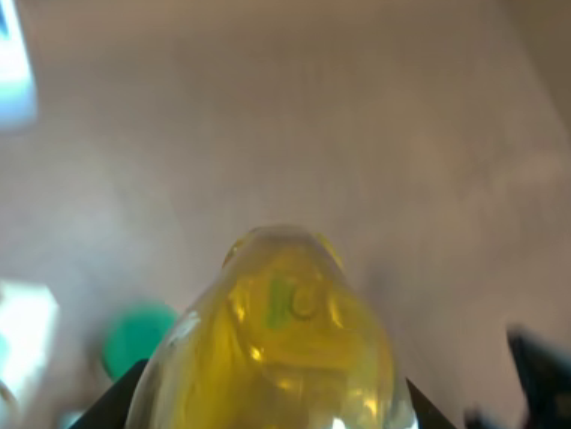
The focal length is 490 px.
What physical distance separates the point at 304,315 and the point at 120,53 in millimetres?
517

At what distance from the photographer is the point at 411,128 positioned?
70.2cm

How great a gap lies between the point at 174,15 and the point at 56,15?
0.133 meters

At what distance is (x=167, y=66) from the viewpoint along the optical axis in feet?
1.791

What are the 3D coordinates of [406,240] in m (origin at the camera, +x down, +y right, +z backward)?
(0.034, 0.155, -0.636)

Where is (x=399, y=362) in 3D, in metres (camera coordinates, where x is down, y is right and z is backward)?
(0.172, 0.132, -0.574)

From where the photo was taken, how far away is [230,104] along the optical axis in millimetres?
570

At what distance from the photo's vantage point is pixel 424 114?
28.50 inches

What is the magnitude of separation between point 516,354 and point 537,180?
0.465 metres

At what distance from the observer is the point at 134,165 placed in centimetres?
49.4

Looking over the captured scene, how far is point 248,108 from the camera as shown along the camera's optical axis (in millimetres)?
580

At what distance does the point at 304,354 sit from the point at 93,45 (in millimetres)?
525

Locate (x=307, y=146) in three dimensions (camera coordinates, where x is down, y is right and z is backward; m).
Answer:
(-0.084, 0.027, -0.606)

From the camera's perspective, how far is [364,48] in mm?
708

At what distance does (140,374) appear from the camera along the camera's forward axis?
0.084 metres

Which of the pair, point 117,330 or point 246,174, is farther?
point 246,174

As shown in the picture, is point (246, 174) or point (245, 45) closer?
point (246, 174)

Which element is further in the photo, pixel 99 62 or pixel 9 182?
pixel 99 62

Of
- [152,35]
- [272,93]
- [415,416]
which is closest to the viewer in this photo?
[415,416]

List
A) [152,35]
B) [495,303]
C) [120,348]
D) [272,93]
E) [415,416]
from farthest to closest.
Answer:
[495,303], [272,93], [152,35], [120,348], [415,416]

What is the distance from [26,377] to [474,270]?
554mm

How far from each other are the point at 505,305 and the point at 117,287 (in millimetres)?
520

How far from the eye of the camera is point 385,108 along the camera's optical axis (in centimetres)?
69.0
